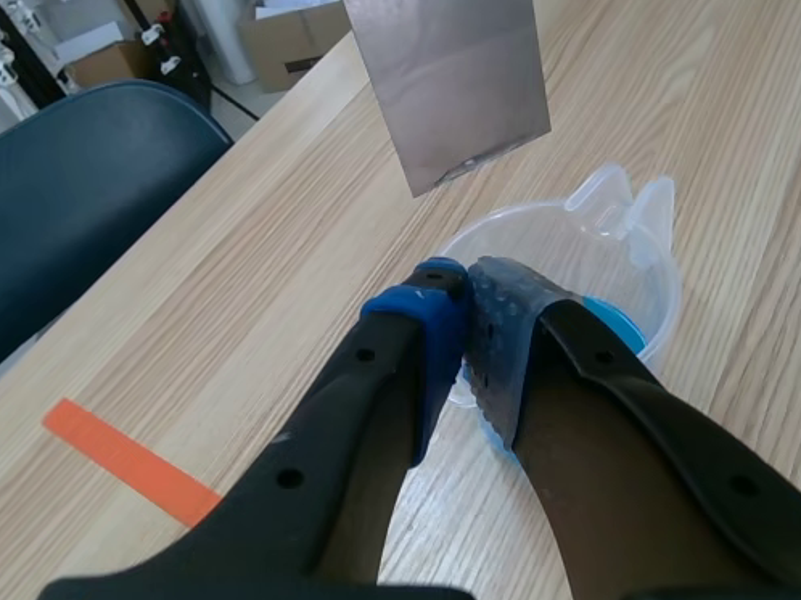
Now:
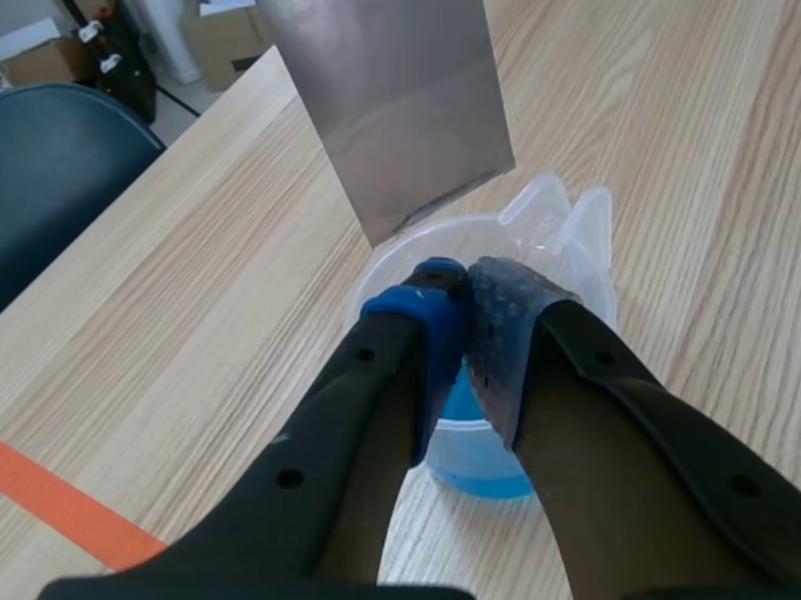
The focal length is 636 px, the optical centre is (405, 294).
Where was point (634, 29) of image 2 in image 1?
[695, 27]
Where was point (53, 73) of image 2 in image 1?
[117, 74]
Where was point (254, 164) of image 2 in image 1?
[319, 158]
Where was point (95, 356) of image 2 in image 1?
[171, 335]
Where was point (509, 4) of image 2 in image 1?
[567, 4]
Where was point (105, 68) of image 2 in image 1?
[165, 69]
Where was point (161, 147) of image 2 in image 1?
[229, 141]
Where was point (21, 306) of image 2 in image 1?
[102, 288]
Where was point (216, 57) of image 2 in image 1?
[270, 58]
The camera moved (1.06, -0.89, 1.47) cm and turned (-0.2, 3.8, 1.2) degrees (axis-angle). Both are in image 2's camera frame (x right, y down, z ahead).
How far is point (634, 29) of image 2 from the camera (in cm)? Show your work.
In image 1: (695, 27)
Lens distortion: small
With the camera's turn undone = (695, 27) rotated by (0.2, -3.8, -1.2) degrees = (640, 26)
Parallax in x = 640 − 634 = 6 px, too small to triangulate
Estimated depth ≈ 46.3 cm
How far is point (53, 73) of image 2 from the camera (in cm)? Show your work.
In image 1: (117, 74)
Lens distortion: small
With the camera's turn undone = (117, 74) rotated by (0.2, -3.8, -1.2) degrees = (59, 71)
Parallax in x = 59 − 53 = 6 px, too small to triangulate
Estimated depth ≈ 188.2 cm
